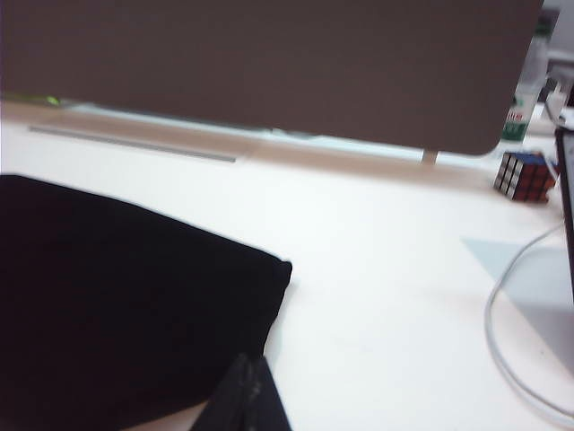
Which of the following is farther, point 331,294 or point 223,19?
point 223,19

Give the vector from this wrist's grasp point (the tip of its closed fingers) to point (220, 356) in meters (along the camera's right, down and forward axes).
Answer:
(-0.042, 0.064, 0.196)

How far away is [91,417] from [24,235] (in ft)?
0.714

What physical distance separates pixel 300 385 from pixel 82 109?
30.38 inches

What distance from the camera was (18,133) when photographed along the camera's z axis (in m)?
0.679

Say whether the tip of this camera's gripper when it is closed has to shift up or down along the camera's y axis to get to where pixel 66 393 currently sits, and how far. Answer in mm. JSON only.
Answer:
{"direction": "down", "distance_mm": 73}

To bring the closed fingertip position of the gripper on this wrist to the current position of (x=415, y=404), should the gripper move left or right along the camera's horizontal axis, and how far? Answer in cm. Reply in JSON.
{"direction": "right", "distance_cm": 9.6}

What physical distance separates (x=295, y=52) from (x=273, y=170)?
0.653 ft

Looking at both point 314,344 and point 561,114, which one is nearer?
point 314,344

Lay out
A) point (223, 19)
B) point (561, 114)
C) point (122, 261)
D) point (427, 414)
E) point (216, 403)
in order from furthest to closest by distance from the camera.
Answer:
1. point (561, 114)
2. point (223, 19)
3. point (122, 261)
4. point (427, 414)
5. point (216, 403)

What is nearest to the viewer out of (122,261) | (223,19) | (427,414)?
(427,414)

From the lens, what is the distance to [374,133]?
73.3cm

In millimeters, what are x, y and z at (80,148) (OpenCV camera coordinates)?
(-334, -103, 647)

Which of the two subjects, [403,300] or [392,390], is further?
[403,300]

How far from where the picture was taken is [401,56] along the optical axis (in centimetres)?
66.0

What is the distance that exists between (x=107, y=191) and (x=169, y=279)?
0.230 m

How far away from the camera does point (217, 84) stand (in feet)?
2.360

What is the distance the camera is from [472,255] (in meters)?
0.484

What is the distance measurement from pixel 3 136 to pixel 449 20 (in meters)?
0.731

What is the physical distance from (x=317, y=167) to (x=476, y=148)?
29.3cm

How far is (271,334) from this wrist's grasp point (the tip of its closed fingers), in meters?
0.247

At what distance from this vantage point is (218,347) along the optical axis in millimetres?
298

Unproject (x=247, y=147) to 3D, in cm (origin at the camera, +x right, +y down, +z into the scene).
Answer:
(-8.1, -12.1, 74.5)

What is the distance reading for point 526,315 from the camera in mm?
392

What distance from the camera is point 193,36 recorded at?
0.684 metres

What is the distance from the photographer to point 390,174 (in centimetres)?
70.0

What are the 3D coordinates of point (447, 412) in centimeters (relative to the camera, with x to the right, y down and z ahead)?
(10.8, 13.8, 28.6)
